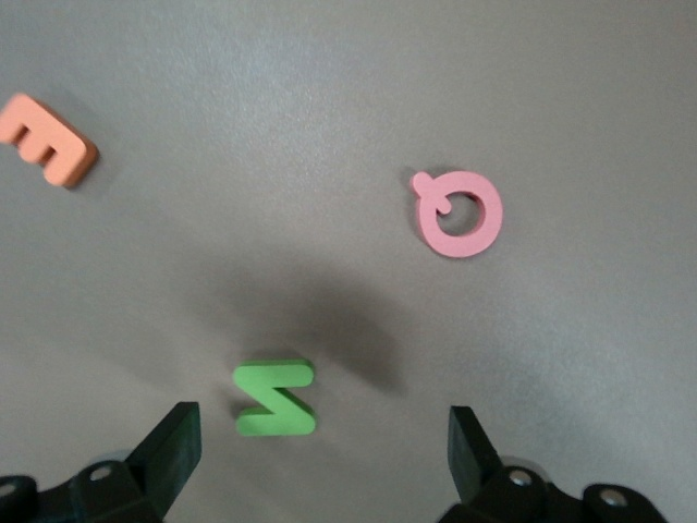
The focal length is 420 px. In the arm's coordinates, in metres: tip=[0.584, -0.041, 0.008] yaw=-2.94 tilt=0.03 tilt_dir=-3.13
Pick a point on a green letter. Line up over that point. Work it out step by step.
Green letter: pixel (276, 397)
Where the gripper would land: (326, 410)
Error right in the image ≈ -0.020 m
Error up in the image ≈ 0.009 m
Image right, in the arm's axes = (cos(yaw), sin(yaw)) = (cos(-2.94), sin(-2.94)) = (-0.980, -0.200)
Image up, in the arm's axes = (-sin(yaw), cos(yaw)) = (0.200, -0.980)
Move = error right × image right + error up × image up = -0.020 × (-0.980, -0.200) + 0.009 × (0.200, -0.980) = (0.021, -0.005) m
Target = tip + move = (0.584, -0.041) + (0.021, -0.005) = (0.605, -0.046) m
Length of the move = √(0.021² + (-0.005)²) = 0.022 m
Lined up before the move (within 0.02 m)? 0.022 ≥ 0.02, so no
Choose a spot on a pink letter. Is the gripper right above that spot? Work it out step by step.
Pink letter: pixel (456, 213)
Where the gripper would land: (326, 410)
Error right in the image ≈ 0.054 m
Error up in the image ≈ 0.082 m
Image right, in the arm's axes = (cos(yaw), sin(yaw)) = (cos(-2.94), sin(-2.94)) = (-0.980, -0.200)
Image up, in the arm's axes = (-sin(yaw), cos(yaw)) = (0.200, -0.980)
Move = error right × image right + error up × image up = 0.054 × (-0.980, -0.200) + 0.082 × (0.200, -0.980) = (-0.037, -0.091) m
Target = tip + move = (0.584, -0.041) + (-0.037, -0.091) = (0.547, -0.132) m
Length of the move = √((-0.037)² + (-0.091)²) = 0.098 m
Lined up (within 0.02 m)? 0.098 ≥ 0.02, so no
